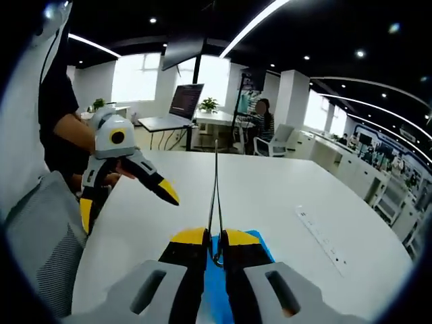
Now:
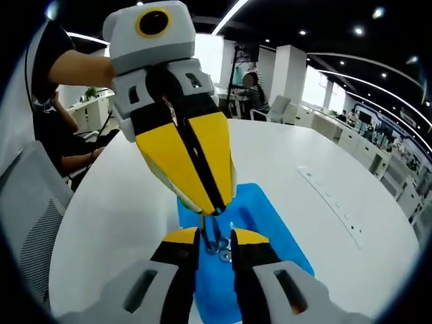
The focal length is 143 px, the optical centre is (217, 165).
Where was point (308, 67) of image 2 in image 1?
[311, 91]
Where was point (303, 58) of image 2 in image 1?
[306, 83]
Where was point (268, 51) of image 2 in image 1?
[274, 76]
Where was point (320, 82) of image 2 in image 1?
[322, 105]
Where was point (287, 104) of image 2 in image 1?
[290, 133]
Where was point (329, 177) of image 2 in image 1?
[322, 214]
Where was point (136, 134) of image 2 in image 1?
moved
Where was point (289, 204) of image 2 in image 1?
[282, 243]
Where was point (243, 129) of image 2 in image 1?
[247, 167]
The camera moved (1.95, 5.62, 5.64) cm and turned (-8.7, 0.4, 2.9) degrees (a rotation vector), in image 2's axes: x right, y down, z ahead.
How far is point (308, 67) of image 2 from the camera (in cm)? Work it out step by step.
Match in image 1: (311, 91)
Lens distortion: too large to triangulate
Depth by eye ≈ 327.8 cm
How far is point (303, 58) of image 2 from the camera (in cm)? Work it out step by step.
Match in image 1: (306, 83)
Lens distortion: too large to triangulate
Depth by eye ≈ 277.4 cm
